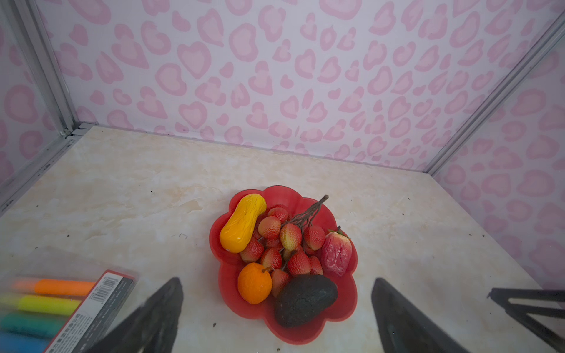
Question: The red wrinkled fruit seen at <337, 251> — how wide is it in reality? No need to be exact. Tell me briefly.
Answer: 5 centimetres wide.

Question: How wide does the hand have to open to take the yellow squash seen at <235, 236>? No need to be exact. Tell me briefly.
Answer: Probably around 4 centimetres.

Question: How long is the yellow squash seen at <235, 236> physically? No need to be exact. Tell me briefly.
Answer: 11 centimetres or so.

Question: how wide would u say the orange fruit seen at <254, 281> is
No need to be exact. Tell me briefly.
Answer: Approximately 5 centimetres.

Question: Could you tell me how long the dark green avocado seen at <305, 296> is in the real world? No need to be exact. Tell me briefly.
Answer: Somewhere around 9 centimetres.

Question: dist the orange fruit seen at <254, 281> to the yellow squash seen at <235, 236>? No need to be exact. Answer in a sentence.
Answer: It comes to 7 centimetres.

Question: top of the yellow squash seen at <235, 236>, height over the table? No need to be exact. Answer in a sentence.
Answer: It reaches 7 centimetres.

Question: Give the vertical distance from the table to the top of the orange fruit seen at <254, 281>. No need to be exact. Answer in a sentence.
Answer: It reaches 5 centimetres.

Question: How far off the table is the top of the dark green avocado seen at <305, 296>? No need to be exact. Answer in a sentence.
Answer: It reaches 7 centimetres.

